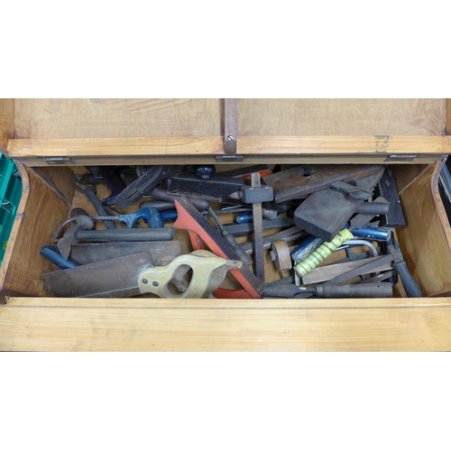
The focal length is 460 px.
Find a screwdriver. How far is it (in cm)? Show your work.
Pixel: (231, 240)
Edges: (208, 208), (250, 264)
Span in pixels = √((250 − 208)² + (264 − 208)²) = 70 px
Real span ≈ 14.0 cm
Depth = focal length × real span / span in pixels = 460 × 14.0 / 70 = 92.0 cm
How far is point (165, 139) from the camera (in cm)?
80.5
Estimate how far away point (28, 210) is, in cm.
87.8
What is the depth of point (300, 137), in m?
0.802
